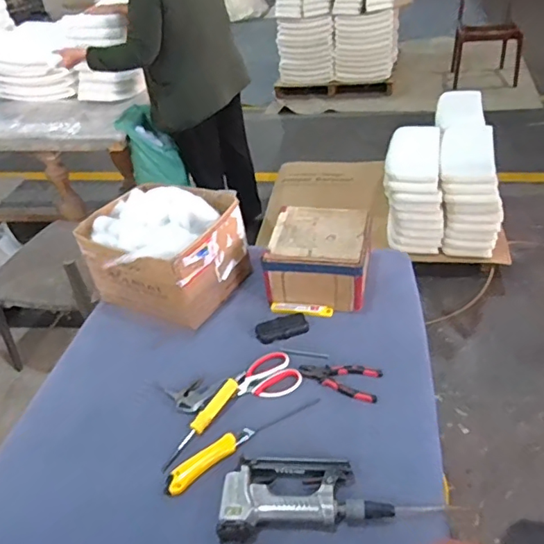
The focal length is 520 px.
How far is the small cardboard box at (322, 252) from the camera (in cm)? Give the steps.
Edges: (261, 259), (369, 259)
True size across the view ~ 24.3 cm
Size in the image = 369 - 261 = 108 px
Depth = focal length * true size / size in the image = 520 * 24.3 / 108 = 117.0 cm
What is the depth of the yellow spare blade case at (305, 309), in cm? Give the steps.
Edges: (270, 307), (333, 312)
True size across the view ~ 13.7 cm
Size in the image = sqrt((333 - 270)**2 + (312 - 307)**2) = 63 px
Depth = focal length * true size / size in the image = 520 * 13.7 / 63 = 113.1 cm
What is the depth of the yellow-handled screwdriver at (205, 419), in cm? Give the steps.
Edges: (238, 381), (162, 468)
True size across the view ~ 20.0 cm
Size in the image = sqrt((238 - 162)**2 + (468 - 381)**2) = 116 px
Depth = focal length * true size / size in the image = 520 * 20.0 / 116 = 89.7 cm
